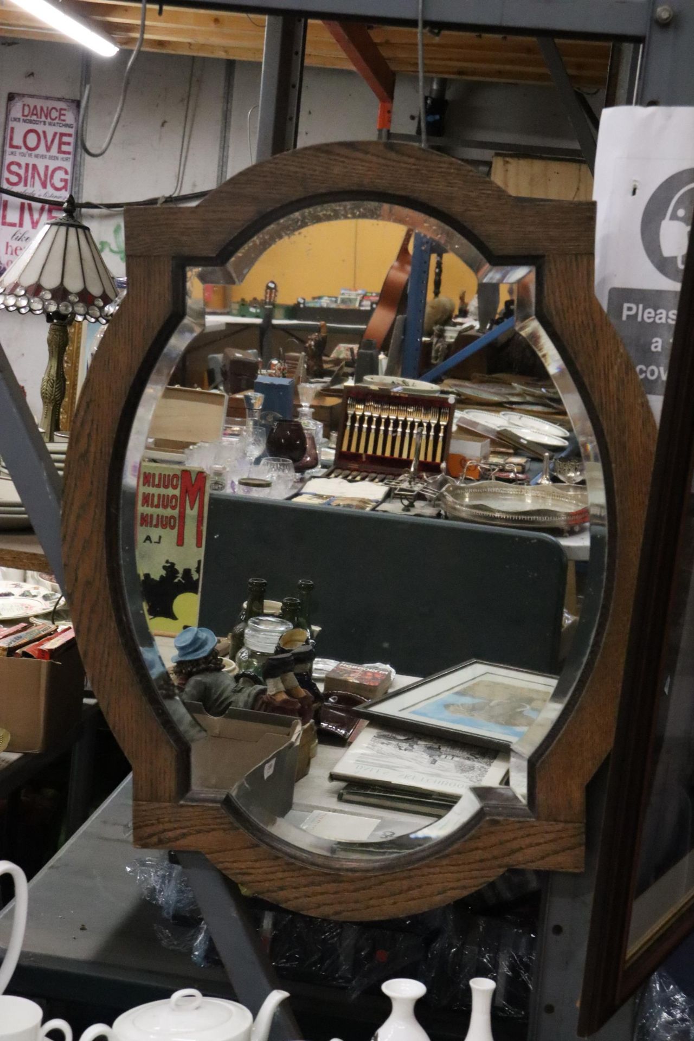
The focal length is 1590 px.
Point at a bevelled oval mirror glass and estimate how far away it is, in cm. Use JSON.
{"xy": [360, 529], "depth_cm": 154.2}
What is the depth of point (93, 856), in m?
1.256
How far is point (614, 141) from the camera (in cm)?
99.7
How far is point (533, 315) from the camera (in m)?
0.981
